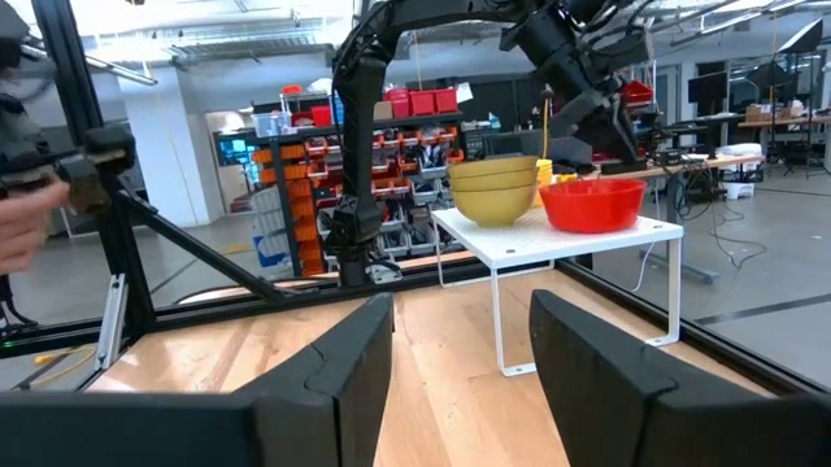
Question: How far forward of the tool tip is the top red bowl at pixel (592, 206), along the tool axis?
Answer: about 34.5cm

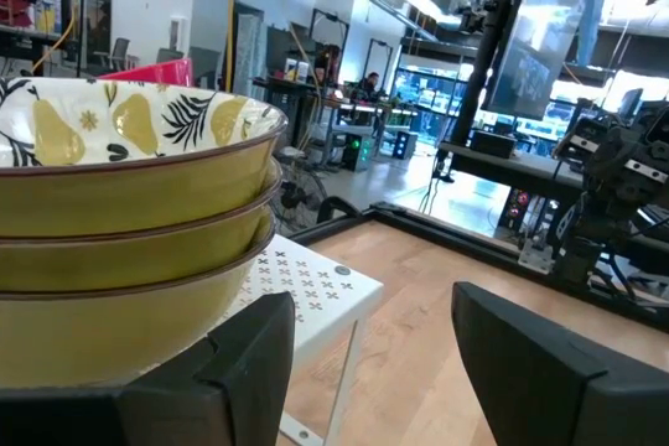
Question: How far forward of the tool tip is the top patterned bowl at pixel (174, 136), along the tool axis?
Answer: about 7.3cm

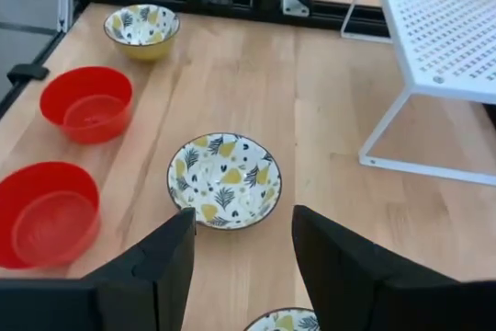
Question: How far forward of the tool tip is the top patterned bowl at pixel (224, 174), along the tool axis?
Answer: about 24.4cm

